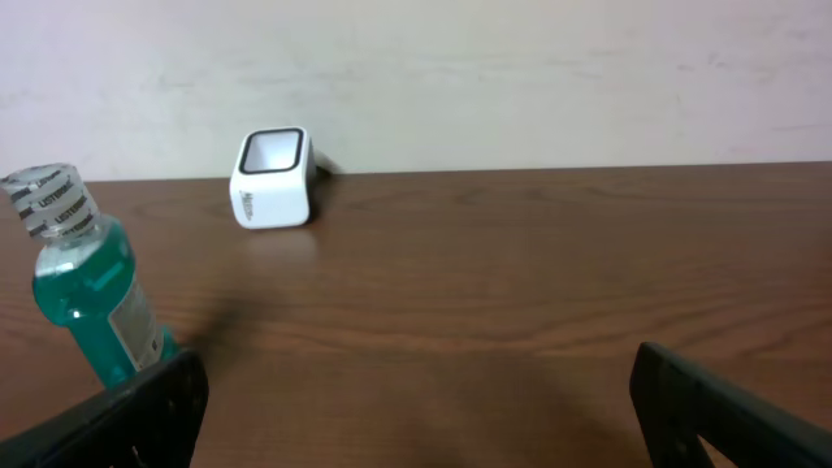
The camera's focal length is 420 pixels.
To reach the teal bottle, the hand has to go left.
Along the camera's viewing axis, the teal bottle is 0.253 m out.
